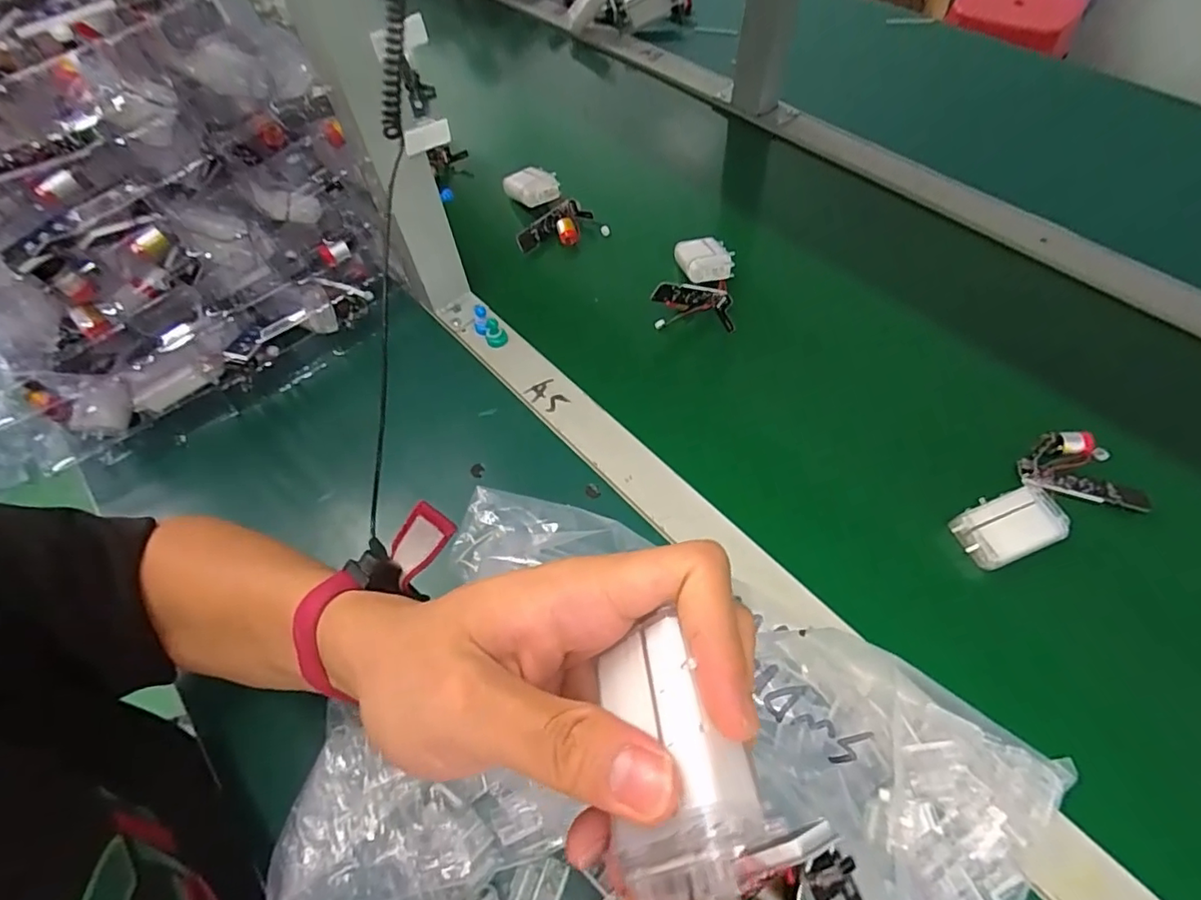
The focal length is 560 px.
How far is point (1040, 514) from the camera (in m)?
0.373
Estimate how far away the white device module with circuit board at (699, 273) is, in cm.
48.6
